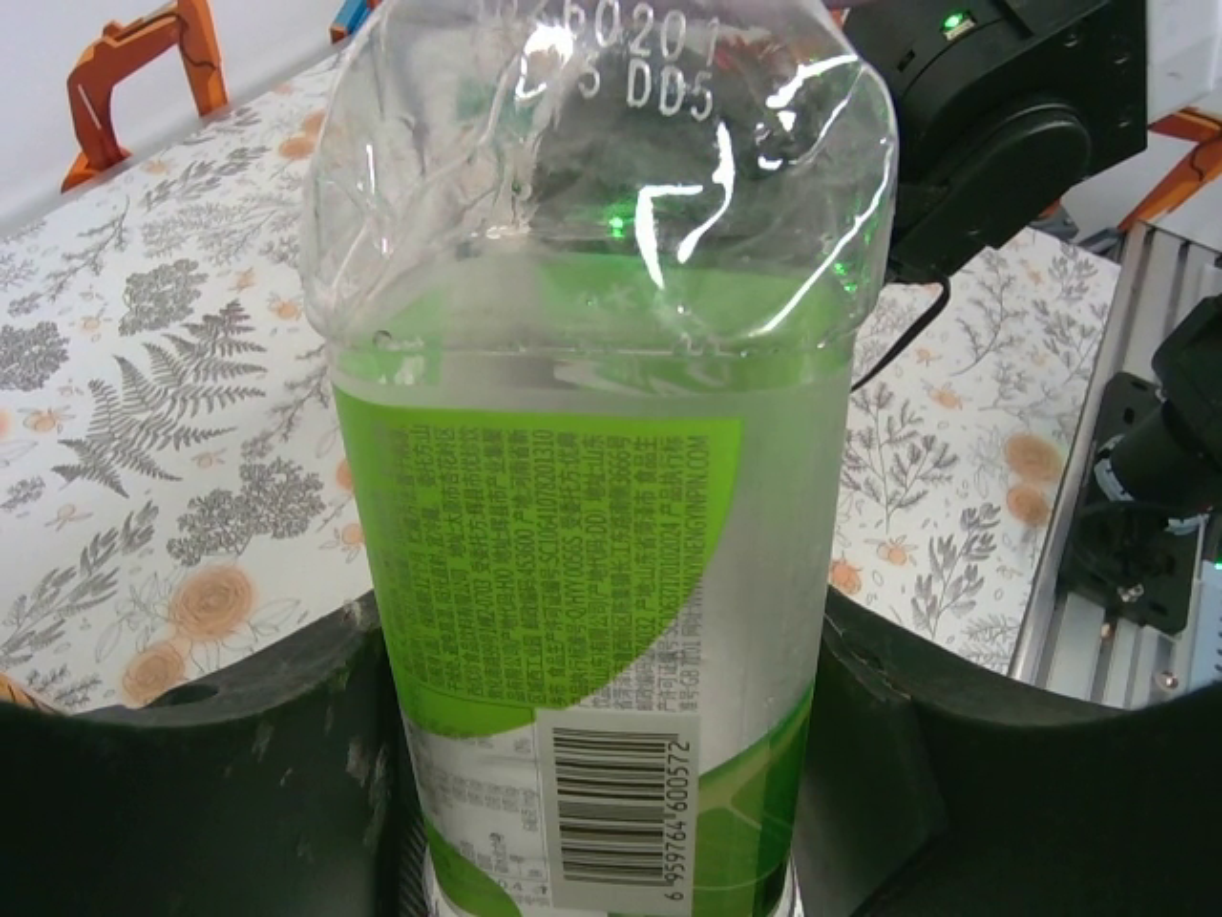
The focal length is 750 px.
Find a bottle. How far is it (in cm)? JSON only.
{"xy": [596, 234], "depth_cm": 7.1}
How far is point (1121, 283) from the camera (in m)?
0.61
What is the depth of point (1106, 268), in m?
0.62
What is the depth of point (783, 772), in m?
0.10
